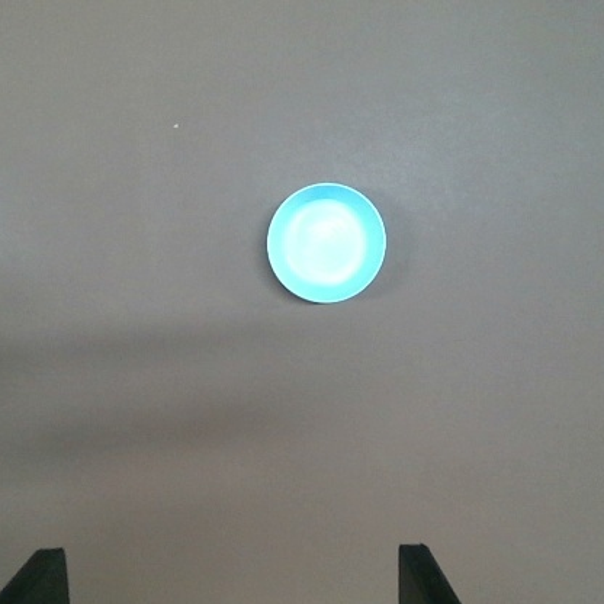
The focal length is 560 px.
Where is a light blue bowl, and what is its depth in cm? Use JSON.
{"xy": [327, 235], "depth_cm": 60.5}
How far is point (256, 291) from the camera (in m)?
0.622
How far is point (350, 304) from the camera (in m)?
0.621
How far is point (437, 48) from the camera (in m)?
0.564
